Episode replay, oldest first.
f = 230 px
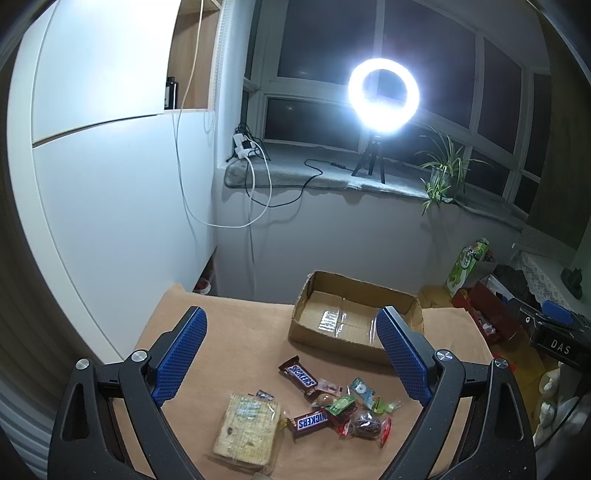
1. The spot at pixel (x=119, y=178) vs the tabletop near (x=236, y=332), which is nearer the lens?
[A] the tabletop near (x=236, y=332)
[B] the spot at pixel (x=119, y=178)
B
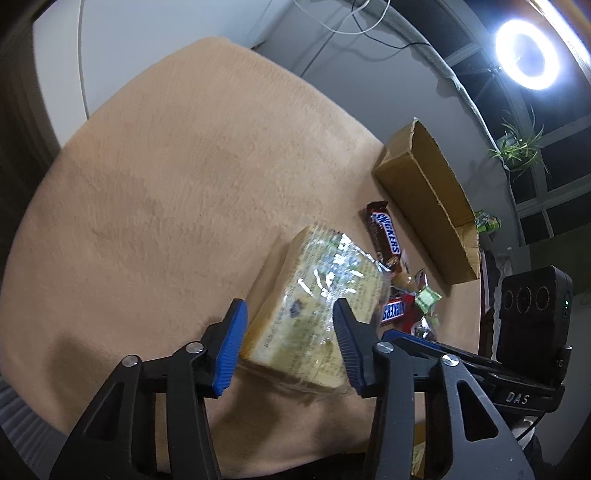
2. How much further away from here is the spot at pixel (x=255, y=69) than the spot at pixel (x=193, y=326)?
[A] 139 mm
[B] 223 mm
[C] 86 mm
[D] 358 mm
C
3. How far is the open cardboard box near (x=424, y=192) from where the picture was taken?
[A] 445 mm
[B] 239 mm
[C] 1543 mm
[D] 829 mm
B
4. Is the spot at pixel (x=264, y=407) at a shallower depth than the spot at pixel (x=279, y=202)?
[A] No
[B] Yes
B
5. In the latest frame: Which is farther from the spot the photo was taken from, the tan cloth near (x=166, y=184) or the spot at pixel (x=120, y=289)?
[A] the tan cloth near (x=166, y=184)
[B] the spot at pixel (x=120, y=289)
A
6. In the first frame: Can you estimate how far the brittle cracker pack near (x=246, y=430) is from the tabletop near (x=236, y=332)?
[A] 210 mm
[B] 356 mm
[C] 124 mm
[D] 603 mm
A
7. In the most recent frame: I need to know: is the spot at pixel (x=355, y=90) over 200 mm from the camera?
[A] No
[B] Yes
B
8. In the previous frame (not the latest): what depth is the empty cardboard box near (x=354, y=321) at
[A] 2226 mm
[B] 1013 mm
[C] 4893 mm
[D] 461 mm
D
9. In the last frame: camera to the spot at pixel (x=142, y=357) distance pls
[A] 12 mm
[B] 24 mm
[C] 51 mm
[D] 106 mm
D
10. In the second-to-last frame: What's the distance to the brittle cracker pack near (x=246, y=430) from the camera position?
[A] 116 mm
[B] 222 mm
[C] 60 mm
B
